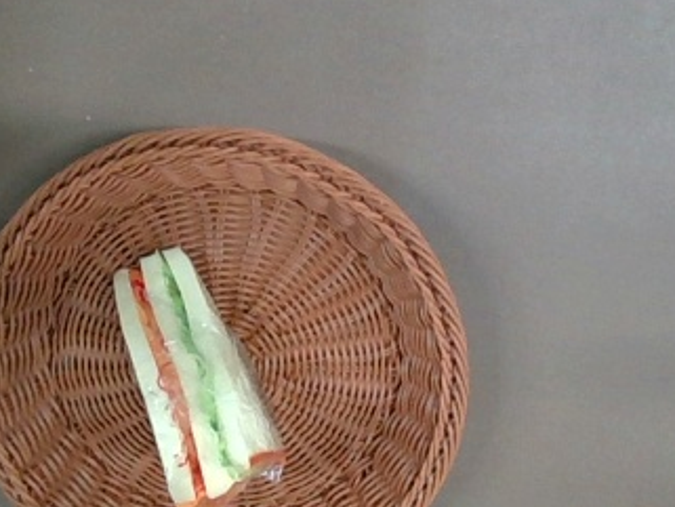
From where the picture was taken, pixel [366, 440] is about fifty-two centimetres away.
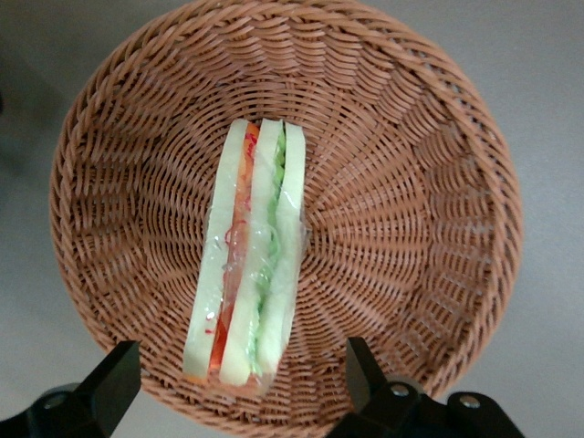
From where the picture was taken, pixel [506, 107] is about twenty-three centimetres away.
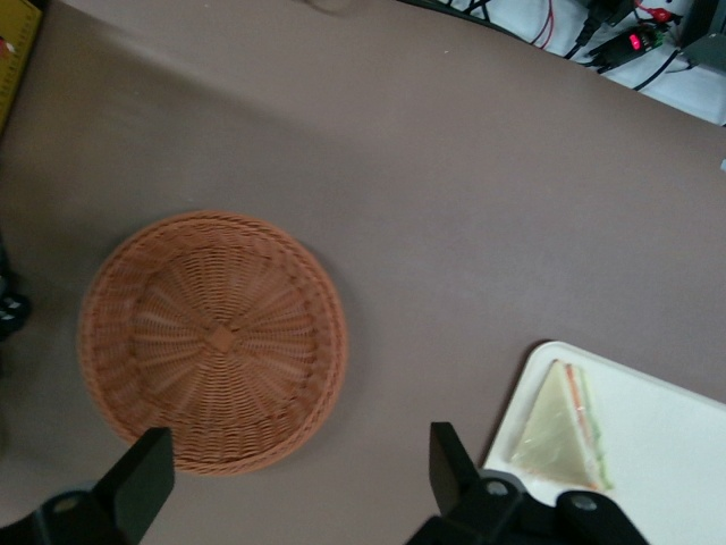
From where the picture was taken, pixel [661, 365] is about fifty-five centimetres away.
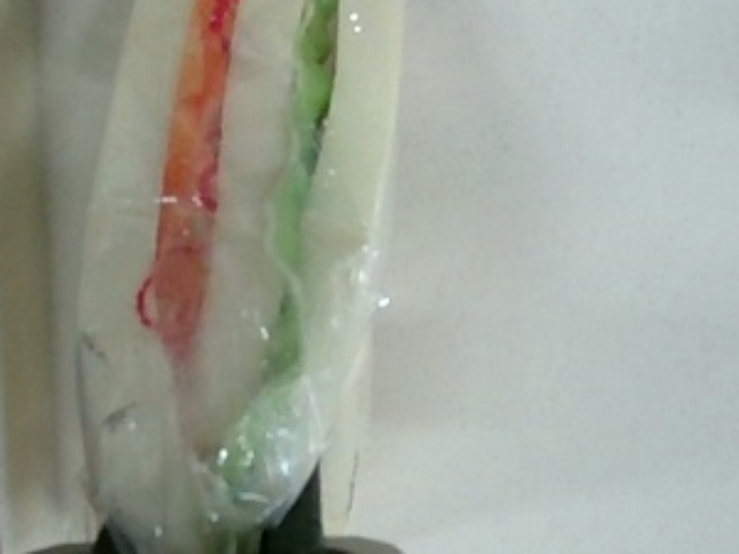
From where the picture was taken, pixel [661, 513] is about twenty-six centimetres away.
